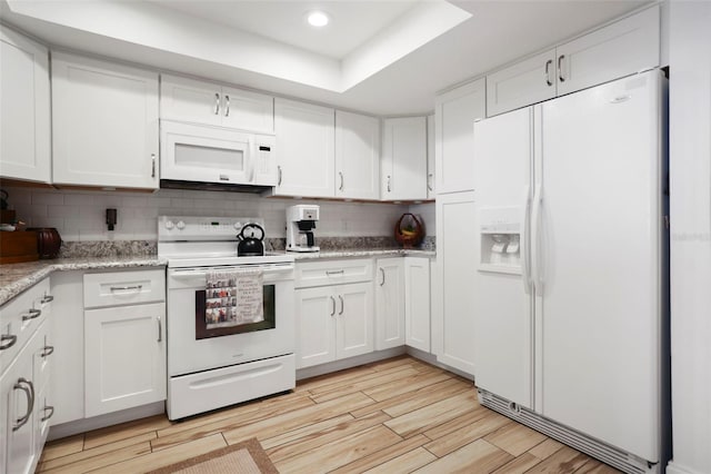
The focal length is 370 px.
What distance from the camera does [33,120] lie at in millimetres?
2076

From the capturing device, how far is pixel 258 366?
248 cm

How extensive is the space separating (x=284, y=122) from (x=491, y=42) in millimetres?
1608

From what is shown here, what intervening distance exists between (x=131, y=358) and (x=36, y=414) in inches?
23.1

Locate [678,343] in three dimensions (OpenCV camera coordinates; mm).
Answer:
(1365, 449, 1577)

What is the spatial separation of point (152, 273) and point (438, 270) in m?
2.00

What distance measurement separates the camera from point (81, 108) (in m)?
2.26

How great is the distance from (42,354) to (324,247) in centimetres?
219

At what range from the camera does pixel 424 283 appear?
3.12m

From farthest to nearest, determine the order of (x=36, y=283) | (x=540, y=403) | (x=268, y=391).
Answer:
(x=268, y=391) > (x=540, y=403) > (x=36, y=283)

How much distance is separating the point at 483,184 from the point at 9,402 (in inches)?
92.2

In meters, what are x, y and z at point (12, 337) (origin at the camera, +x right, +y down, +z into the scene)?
(-1.08, 0.32, 1.17)

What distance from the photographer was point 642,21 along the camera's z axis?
5.90 ft

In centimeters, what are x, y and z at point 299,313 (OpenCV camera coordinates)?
(-42, 57, 277)

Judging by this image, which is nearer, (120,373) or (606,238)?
(606,238)

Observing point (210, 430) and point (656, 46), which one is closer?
point (656, 46)

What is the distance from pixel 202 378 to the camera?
2.29m

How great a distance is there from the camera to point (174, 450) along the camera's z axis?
193 cm

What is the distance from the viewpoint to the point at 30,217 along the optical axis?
2.38 metres

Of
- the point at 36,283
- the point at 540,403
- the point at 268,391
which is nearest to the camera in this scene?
the point at 36,283

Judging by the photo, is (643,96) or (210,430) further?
(210,430)

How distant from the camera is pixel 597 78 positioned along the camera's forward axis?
1.96m

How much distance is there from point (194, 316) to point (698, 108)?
8.86 ft
